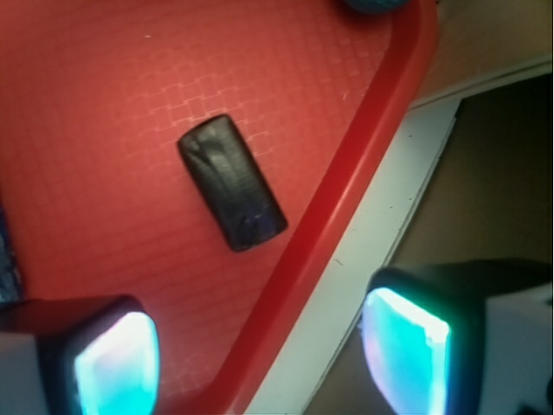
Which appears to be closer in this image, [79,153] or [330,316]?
[79,153]

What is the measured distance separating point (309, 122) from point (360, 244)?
7.4 cm

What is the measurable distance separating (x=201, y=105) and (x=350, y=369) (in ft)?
0.53

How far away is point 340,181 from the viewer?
5.41 inches

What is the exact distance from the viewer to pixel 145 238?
13.6 cm

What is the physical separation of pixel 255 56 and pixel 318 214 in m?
0.08

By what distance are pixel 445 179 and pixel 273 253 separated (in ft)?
0.34

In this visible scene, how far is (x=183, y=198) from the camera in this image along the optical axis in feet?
0.45

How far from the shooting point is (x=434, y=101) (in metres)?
0.12

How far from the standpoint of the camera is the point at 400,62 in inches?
5.40

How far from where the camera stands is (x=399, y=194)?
0.16 m

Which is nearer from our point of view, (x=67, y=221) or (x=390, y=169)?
(x=67, y=221)

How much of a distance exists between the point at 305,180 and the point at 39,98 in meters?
0.13

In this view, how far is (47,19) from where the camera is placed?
11.5cm

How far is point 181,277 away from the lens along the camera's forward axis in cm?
14.1

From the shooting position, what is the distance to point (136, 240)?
135 mm

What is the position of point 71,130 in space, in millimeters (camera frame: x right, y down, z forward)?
(-87, -37, 124)

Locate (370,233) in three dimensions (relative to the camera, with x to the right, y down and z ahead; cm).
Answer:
(6.2, 1.2, 16.3)

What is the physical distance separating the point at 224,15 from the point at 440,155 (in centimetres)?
14.1

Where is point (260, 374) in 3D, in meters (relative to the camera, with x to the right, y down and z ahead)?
(-0.001, 0.079, 0.135)
